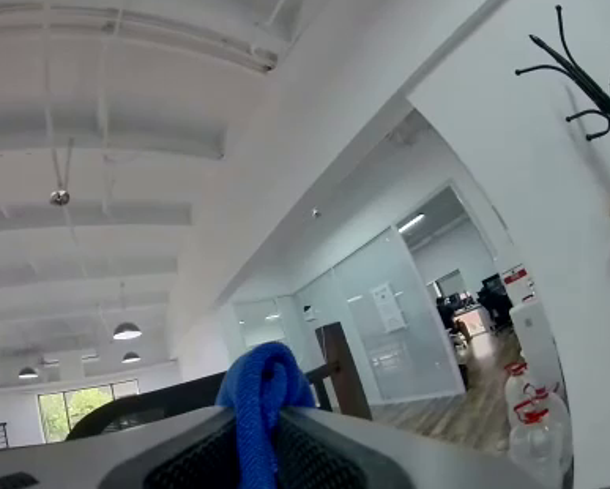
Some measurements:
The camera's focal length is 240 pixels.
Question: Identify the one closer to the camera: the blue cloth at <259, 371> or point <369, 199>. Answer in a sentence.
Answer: Checking the blue cloth at <259, 371> against point <369, 199>, the one with less depth is the blue cloth at <259, 371>.

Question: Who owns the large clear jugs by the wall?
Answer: The photo can't show that.

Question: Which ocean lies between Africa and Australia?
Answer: The Indian Ocean

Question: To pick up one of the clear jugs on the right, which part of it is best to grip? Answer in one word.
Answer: Handle

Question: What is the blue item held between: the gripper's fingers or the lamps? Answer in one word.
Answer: Fingers

